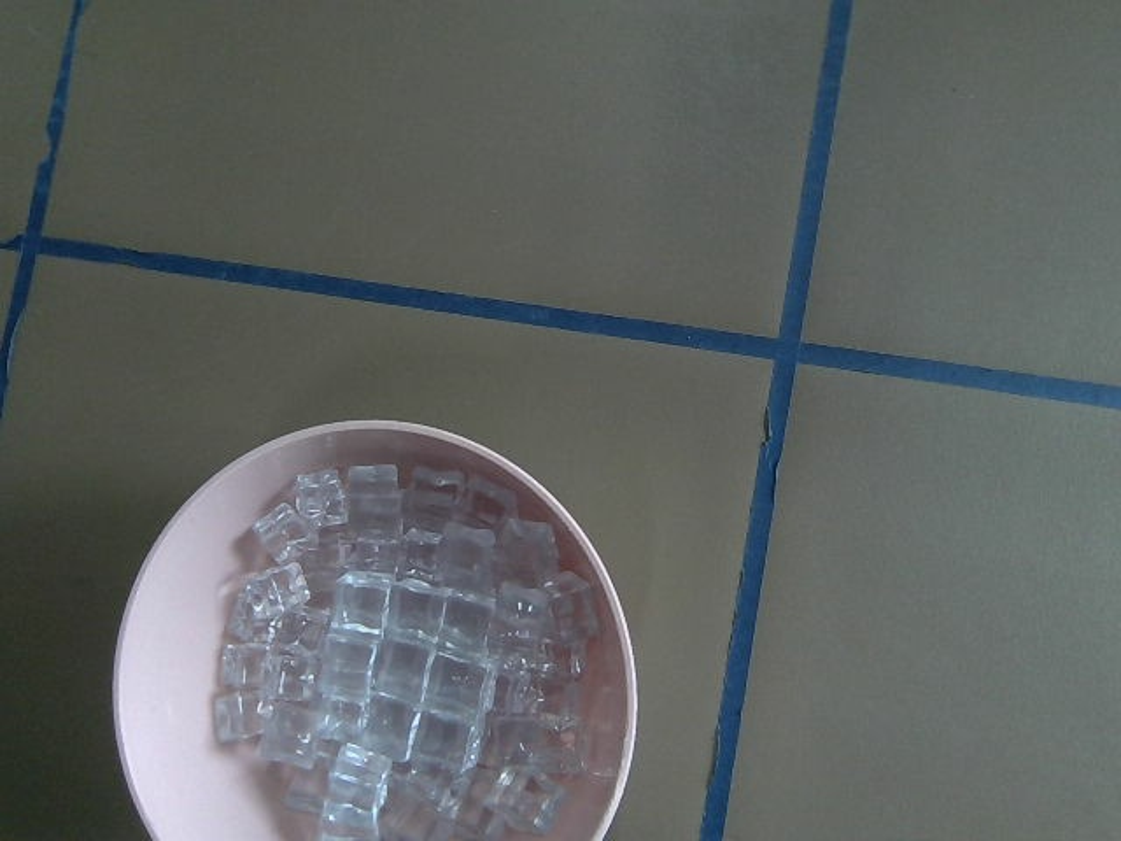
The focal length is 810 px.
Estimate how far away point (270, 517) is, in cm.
35.9
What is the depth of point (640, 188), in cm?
40.2
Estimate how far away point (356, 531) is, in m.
0.36
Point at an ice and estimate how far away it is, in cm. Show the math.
Pixel: (321, 498)
Opposite edges: (316, 471), (325, 525)
Apparent size = √((325 − 316)² + (525 − 471)²) = 55 px
Actual size ≈ 2.4 cm
Distance from the camera = focal length × actual size / apparent size = 810 × 2.4 / 55 = 35.3 cm
